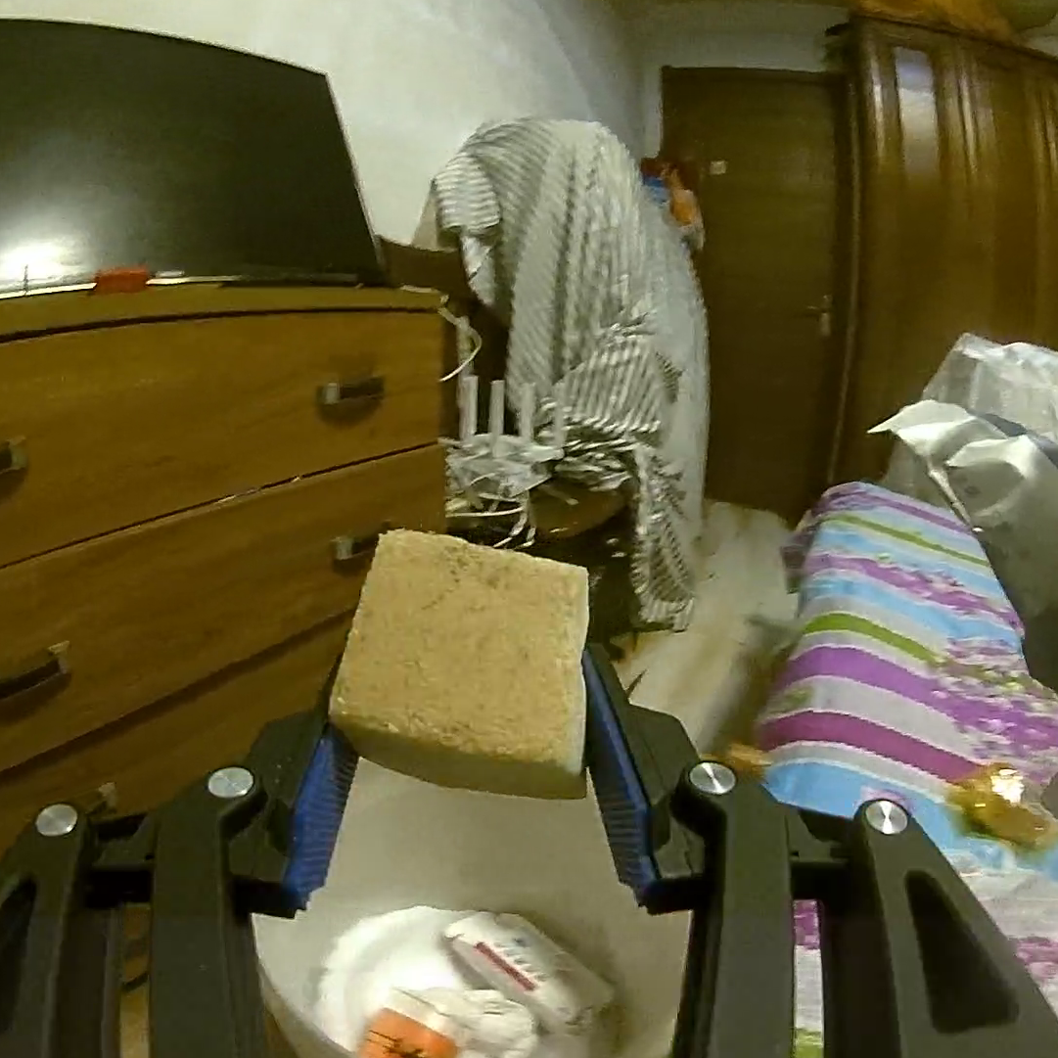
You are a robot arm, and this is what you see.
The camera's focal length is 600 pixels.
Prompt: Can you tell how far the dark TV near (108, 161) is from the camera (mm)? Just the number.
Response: 550

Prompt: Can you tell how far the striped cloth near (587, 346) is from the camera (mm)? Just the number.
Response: 1259

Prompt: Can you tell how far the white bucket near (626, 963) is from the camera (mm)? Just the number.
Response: 317

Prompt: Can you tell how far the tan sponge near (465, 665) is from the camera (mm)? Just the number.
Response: 91

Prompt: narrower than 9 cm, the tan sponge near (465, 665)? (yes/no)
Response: yes

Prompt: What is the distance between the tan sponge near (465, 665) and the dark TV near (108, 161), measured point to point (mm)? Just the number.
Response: 810

